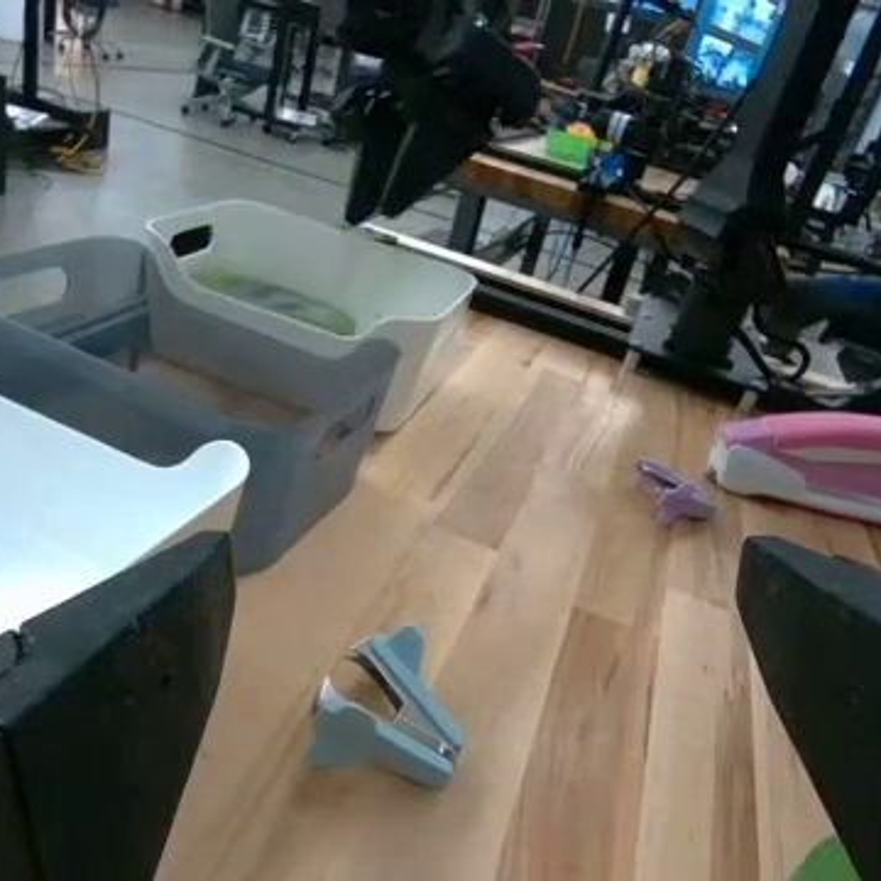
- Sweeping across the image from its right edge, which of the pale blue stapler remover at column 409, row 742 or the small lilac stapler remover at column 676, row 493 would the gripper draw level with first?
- The small lilac stapler remover
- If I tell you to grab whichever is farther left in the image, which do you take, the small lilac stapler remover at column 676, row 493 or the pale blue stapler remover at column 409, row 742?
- The pale blue stapler remover
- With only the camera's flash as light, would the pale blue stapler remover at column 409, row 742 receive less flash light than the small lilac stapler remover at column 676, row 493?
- No
